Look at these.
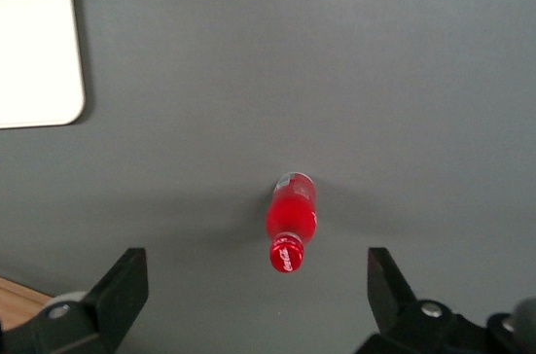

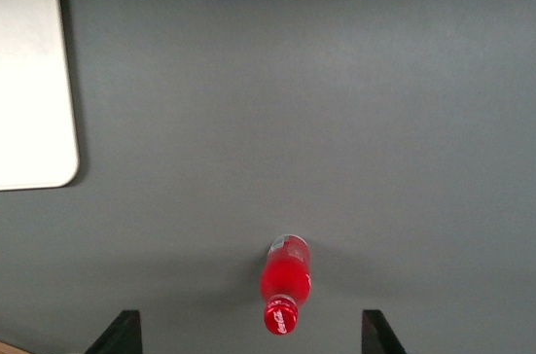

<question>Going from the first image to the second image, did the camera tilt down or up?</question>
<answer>up</answer>
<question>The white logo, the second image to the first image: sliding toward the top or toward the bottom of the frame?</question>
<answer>toward the top</answer>
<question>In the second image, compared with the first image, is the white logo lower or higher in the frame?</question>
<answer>lower</answer>
